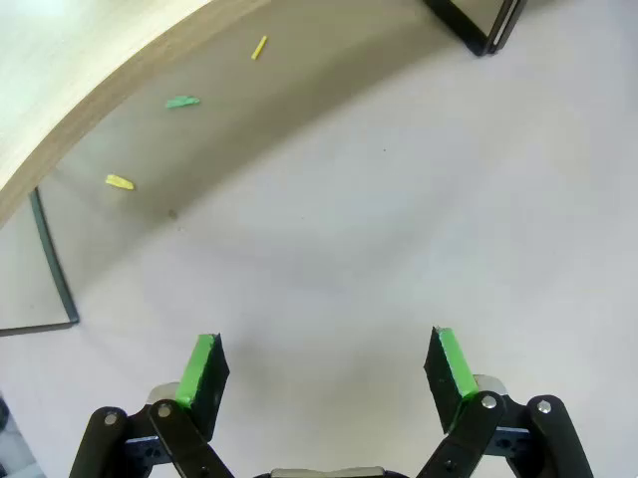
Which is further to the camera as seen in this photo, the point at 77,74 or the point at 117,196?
the point at 117,196

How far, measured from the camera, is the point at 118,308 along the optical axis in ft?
0.83

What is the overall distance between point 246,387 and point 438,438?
0.455 ft

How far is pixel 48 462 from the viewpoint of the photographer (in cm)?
25.2

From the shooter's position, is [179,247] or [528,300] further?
[179,247]

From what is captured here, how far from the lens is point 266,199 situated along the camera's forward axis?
24.4 centimetres

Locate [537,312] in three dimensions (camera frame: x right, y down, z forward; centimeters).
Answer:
(15.1, 4.7, 21.6)

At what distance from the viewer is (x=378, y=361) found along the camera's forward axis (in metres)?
0.23

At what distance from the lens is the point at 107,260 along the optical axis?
257mm

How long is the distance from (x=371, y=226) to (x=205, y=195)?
119 mm

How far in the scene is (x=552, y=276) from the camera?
0.710 feet

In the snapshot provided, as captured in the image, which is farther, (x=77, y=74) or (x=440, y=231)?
(x=440, y=231)

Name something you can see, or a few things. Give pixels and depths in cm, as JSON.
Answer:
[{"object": "yellow scrap", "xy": [118, 181], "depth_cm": 26.1}]

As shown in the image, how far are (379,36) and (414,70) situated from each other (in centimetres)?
4.1

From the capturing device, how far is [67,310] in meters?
0.26

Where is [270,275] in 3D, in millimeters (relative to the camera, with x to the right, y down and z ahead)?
(-33, 20, 240)

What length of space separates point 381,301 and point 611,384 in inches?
8.07

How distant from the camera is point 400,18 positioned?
24.6 cm
